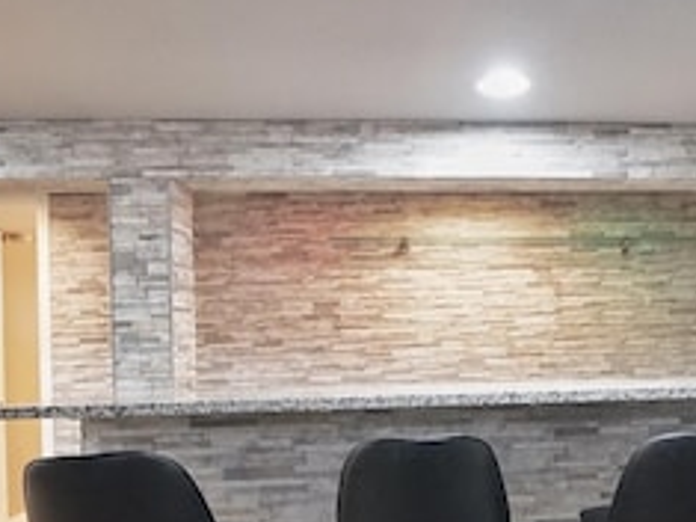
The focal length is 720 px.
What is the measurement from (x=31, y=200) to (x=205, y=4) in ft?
9.56

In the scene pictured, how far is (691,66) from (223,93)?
1.60 meters

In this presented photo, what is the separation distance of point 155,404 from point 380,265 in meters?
2.24

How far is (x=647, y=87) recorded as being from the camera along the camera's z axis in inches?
96.8

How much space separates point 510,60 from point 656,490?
54.2 inches

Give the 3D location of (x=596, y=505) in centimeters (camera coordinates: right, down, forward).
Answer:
(80, 78, 211)

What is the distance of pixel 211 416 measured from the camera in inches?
88.2

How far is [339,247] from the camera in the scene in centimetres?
416

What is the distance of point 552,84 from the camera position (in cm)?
247

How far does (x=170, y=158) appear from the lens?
305 centimetres

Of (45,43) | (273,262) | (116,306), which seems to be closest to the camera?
(45,43)

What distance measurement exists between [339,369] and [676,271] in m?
2.06

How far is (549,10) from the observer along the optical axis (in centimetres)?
190

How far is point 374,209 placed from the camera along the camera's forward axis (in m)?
4.18

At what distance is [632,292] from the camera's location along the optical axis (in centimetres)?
400

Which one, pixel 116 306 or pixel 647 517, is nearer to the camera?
pixel 647 517

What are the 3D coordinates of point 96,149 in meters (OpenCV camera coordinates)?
(-0.92, -0.40, 3.09)

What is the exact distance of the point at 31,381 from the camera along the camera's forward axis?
5925mm

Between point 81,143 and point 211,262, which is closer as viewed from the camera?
point 81,143

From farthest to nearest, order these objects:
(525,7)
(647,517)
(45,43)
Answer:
1. (45,43)
2. (525,7)
3. (647,517)

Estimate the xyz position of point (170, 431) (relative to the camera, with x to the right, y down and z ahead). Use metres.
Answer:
(-0.51, 0.53, 2.28)

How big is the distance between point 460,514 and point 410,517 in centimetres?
12
